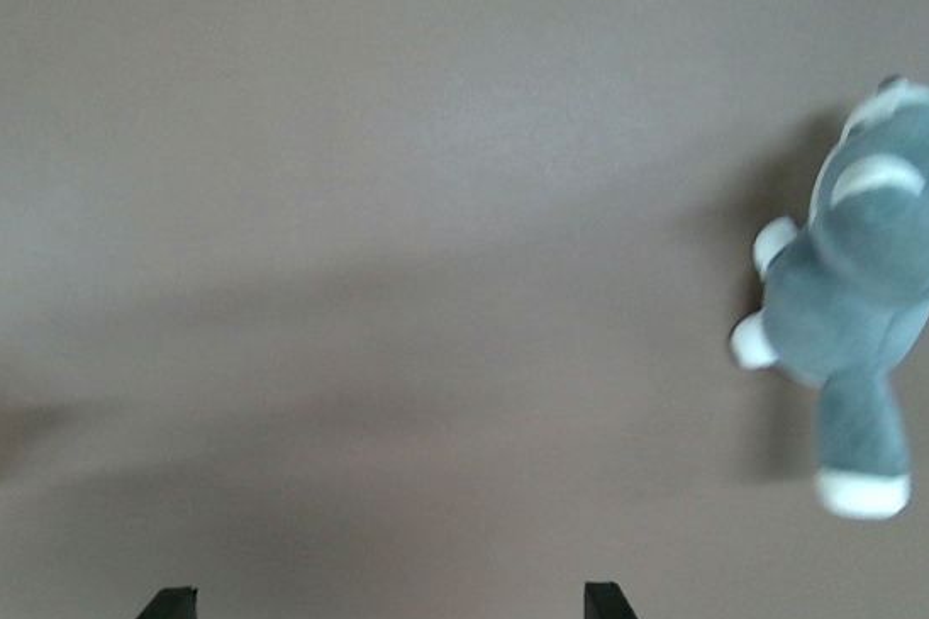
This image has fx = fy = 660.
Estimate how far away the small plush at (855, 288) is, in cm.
41.9
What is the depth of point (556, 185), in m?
0.49
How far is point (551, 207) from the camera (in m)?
0.50
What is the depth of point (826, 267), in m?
0.42
